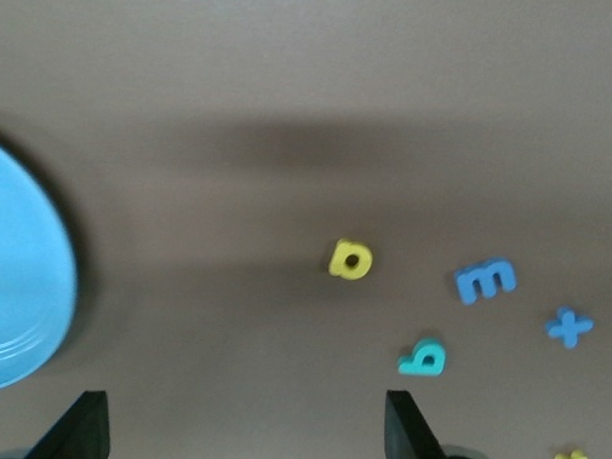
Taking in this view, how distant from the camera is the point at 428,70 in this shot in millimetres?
274

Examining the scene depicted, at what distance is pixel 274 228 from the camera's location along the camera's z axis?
0.994 ft

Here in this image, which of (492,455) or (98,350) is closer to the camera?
(98,350)

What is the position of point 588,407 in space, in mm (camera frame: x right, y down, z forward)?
(215, 136, 370)

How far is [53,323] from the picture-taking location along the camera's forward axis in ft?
0.97

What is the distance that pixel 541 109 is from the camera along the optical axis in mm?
286

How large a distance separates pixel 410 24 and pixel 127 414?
333 mm

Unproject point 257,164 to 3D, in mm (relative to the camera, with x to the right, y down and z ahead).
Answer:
(-30, -40, 287)

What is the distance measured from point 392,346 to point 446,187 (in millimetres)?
121

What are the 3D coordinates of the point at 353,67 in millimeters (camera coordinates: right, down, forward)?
(27, -93, 270)

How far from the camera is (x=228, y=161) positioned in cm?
28.6

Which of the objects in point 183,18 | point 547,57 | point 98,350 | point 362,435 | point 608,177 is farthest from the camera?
point 362,435

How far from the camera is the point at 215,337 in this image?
33.0 centimetres

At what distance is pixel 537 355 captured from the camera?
0.35 metres

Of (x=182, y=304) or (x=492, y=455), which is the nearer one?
(x=182, y=304)

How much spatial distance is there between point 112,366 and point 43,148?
0.16m

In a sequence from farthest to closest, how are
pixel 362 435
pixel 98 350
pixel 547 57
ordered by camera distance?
pixel 362 435, pixel 98 350, pixel 547 57

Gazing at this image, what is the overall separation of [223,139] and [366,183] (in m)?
0.09

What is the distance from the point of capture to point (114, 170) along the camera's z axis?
283 millimetres

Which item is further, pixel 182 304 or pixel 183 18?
pixel 182 304

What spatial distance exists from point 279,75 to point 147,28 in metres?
0.08

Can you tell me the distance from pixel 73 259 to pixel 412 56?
248mm

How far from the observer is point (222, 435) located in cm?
36.3
